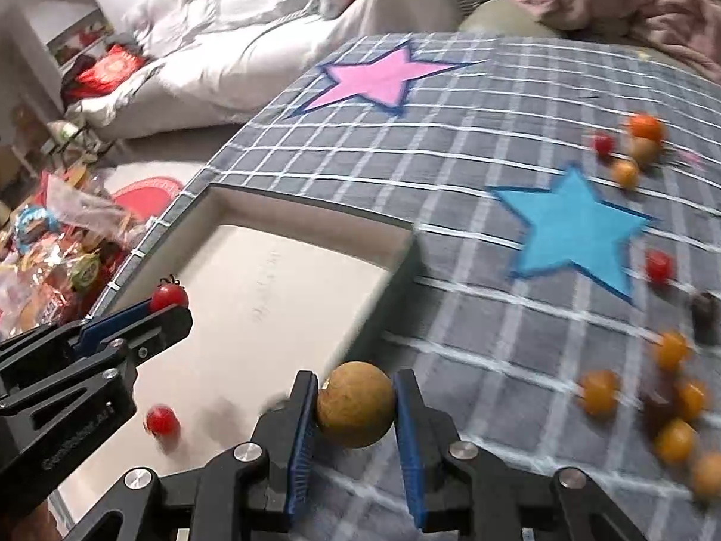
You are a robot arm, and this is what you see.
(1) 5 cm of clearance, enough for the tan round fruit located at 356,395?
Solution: yes
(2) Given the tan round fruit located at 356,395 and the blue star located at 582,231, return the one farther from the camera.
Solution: blue star
